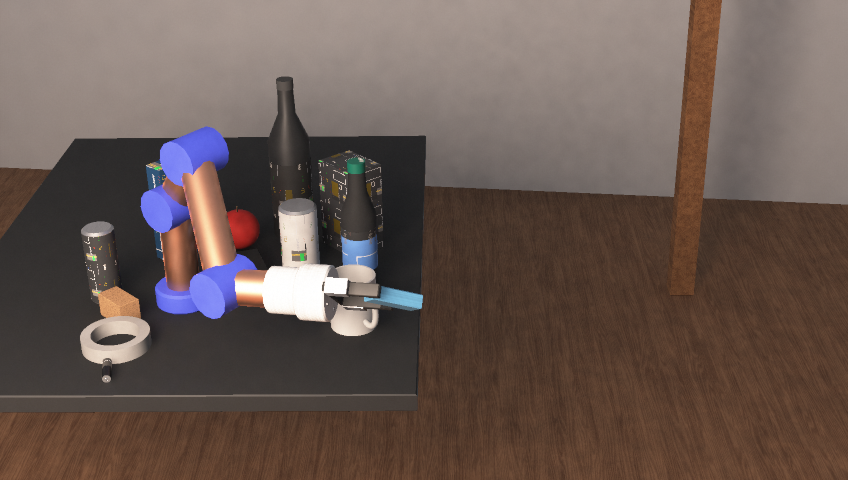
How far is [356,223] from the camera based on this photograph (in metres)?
1.996

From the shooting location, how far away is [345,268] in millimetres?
1954

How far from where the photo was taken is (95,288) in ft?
6.614

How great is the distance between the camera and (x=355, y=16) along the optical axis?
4.208 meters

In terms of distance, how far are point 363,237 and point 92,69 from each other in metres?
2.745

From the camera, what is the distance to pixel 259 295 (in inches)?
69.44

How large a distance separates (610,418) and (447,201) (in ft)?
4.646

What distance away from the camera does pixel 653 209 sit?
4.244 meters

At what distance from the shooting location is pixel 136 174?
8.311 ft

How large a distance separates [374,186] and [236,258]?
1.344ft

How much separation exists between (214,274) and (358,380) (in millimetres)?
267

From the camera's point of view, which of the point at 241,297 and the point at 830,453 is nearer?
the point at 241,297

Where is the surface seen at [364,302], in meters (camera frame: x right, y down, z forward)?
(-0.088, 0.093, 1.796)

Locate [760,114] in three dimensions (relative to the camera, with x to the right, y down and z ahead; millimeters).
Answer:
(1158, -432, 4159)

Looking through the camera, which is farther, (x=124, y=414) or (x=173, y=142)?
(x=124, y=414)

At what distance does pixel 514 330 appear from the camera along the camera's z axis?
3.513 m

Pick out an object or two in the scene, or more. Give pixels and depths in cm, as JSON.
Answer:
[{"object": "can", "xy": [101, 258], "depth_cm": 199.0}]

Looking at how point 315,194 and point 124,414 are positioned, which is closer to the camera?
point 315,194
